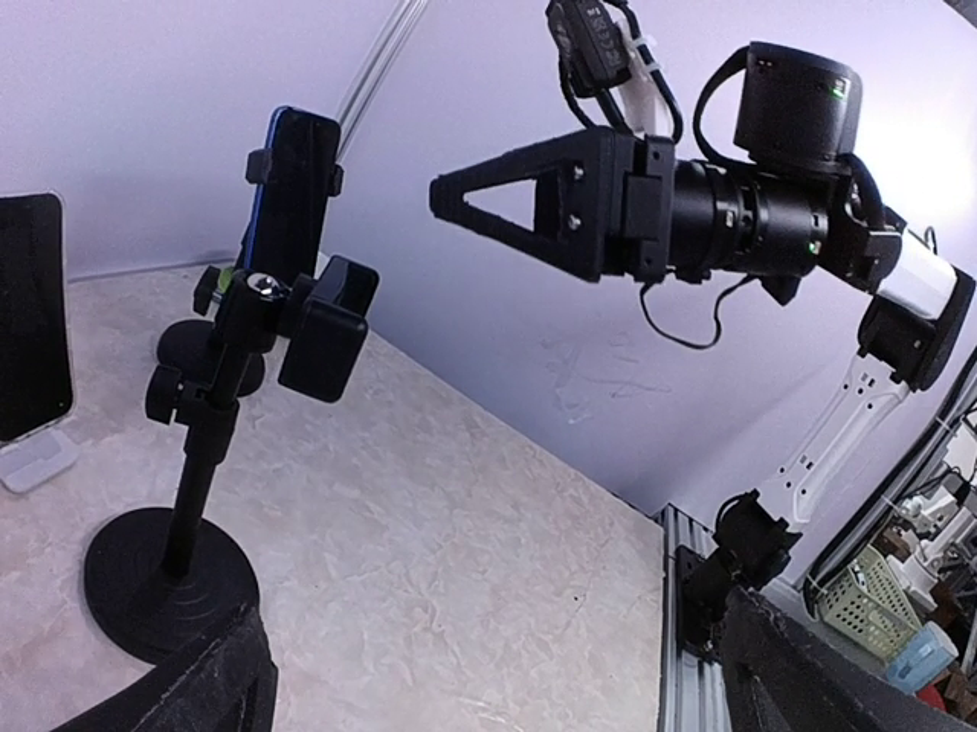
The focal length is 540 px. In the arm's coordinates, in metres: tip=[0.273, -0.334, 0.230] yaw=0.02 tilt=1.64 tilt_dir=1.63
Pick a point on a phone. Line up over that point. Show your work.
Phone: at (35, 357)
Spot straight below the gripper: below the image
Gap right in the image: about -0.247 m
Gap up in the image: about 0.167 m
Image right, in the arm's axes = (cos(yaw), sin(yaw)) = (cos(0.02), sin(0.02)) = (1.000, 0.020)
Image up, in the arm's axes = (-sin(yaw), cos(yaw)) = (-0.020, 1.000)
Move = gap right * image right + gap up * image up = -0.247 * (1.000, 0.020) + 0.167 * (-0.020, 1.000) = (-0.250, 0.162) m
New position = tip + move = (0.273, -0.334) + (-0.250, 0.162) = (0.023, -0.172) m
Length of the move = sqrt((-0.250)^2 + 0.162^2) = 0.298 m
Lined up already (within 0.02 m)? 0.298 >= 0.02, so no
